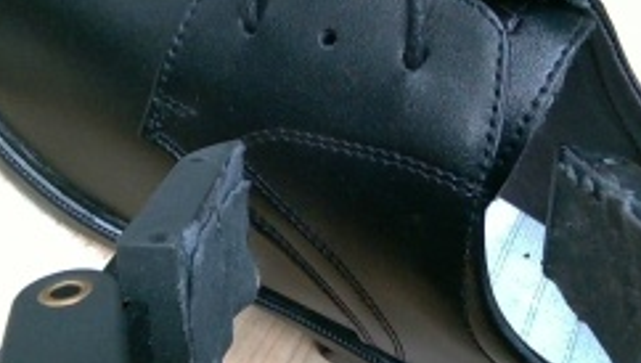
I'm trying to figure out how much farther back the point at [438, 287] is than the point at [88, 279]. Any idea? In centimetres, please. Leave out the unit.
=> 3.8
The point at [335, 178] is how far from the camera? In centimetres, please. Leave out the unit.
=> 11.3
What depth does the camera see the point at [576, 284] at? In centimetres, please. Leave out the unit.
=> 9.4
